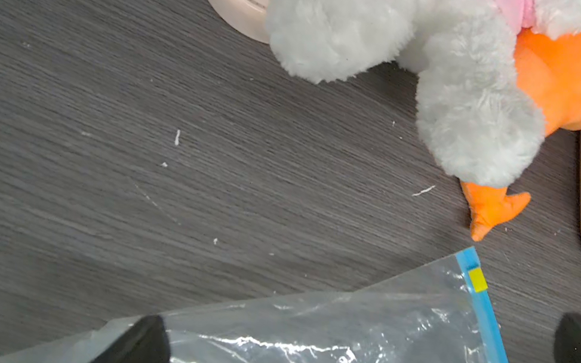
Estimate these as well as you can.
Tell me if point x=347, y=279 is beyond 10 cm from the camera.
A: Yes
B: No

A

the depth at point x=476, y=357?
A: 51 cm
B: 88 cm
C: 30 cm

C

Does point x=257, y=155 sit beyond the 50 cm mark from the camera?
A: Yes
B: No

B

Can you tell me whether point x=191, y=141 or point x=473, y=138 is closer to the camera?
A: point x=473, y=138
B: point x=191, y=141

A

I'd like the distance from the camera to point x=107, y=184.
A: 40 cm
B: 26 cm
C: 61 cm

B

